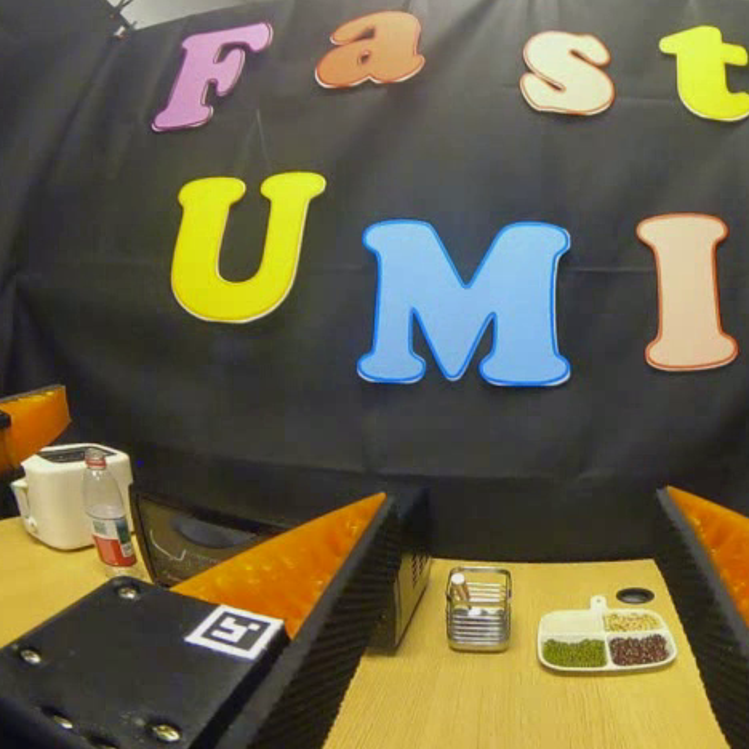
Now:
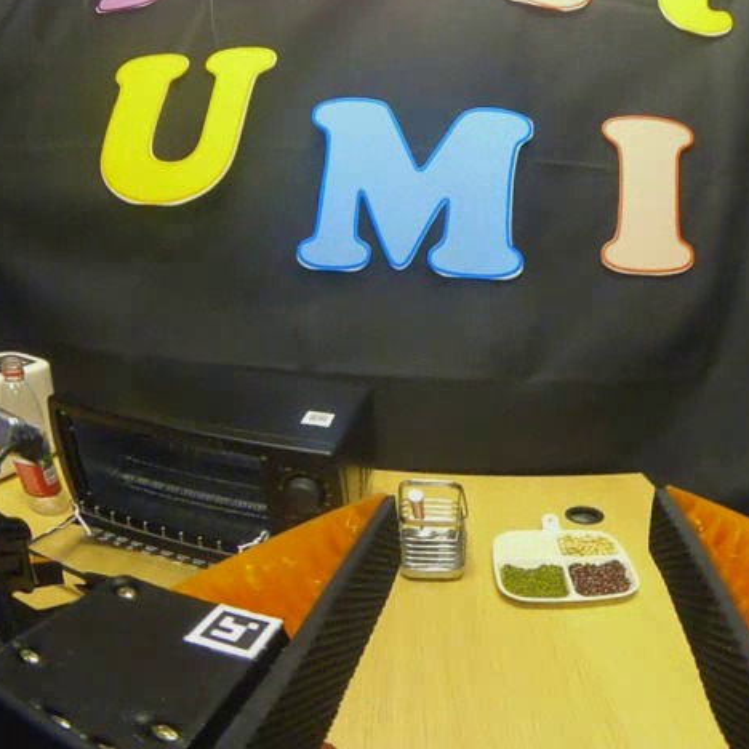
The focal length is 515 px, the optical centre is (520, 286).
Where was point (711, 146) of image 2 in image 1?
[745, 234]
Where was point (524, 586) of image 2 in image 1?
[564, 658]
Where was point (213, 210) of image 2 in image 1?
[279, 327]
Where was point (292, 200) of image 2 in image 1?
[350, 318]
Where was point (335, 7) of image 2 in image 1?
[373, 128]
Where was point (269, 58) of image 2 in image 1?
[318, 183]
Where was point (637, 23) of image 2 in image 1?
[661, 117]
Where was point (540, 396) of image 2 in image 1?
[594, 490]
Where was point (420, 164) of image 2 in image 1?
[466, 281]
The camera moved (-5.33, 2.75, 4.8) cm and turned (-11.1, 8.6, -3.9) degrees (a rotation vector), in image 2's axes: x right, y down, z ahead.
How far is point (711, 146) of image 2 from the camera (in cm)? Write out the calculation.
In image 1: (745, 234)
Lens distortion: too large to triangulate
Depth ≈ 85.5 cm
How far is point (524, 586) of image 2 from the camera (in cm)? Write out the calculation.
In image 1: (564, 658)
Lens distortion: too large to triangulate
Depth ≈ 44.2 cm
